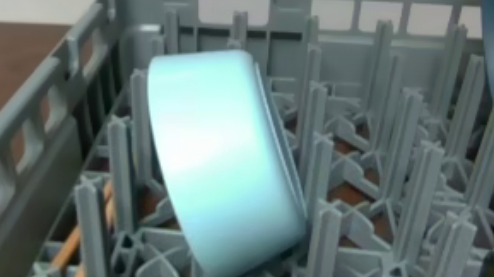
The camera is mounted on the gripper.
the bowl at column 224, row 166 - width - 5.7 centimetres
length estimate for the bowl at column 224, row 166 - 10.4 centimetres
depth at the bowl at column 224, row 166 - 23.0 centimetres
